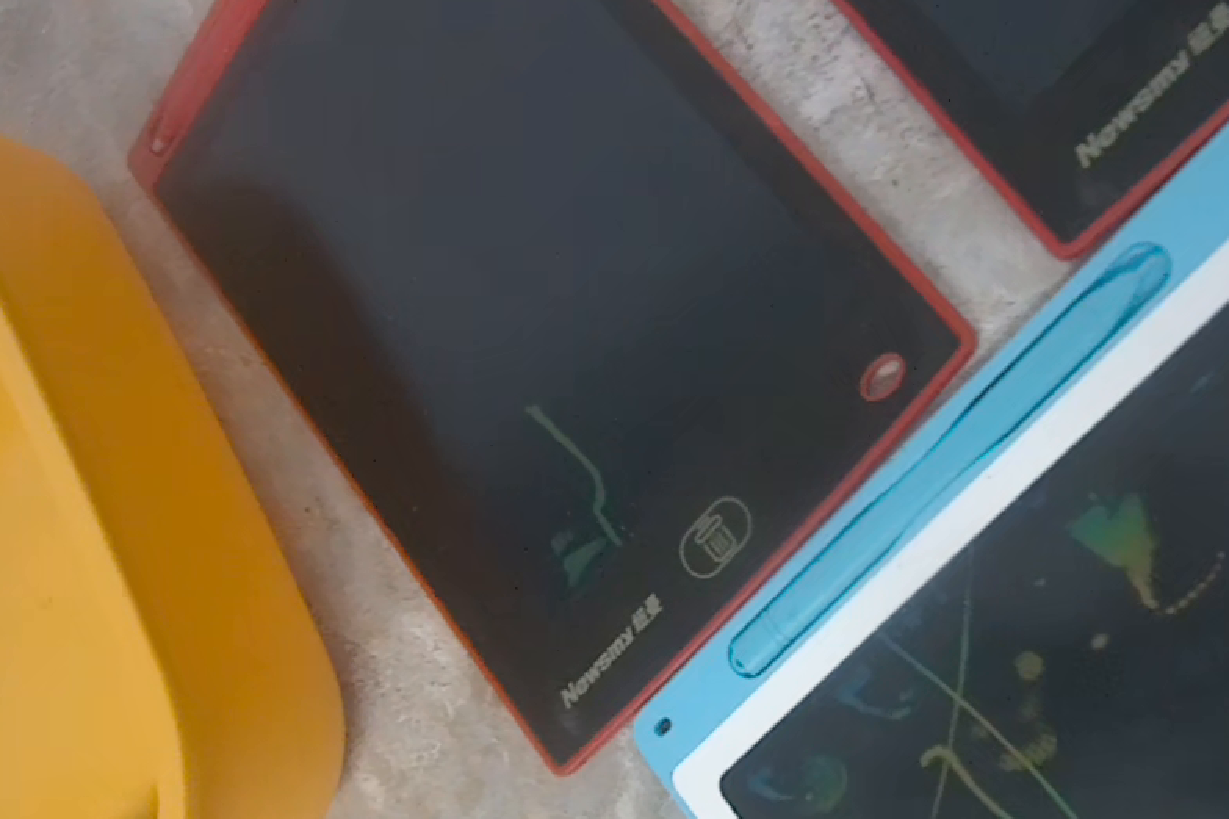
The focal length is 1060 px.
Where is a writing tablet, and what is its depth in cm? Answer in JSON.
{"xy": [578, 309], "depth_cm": 26.3}
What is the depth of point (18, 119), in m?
0.351
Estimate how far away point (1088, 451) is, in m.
0.218
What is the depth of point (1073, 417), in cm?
21.8
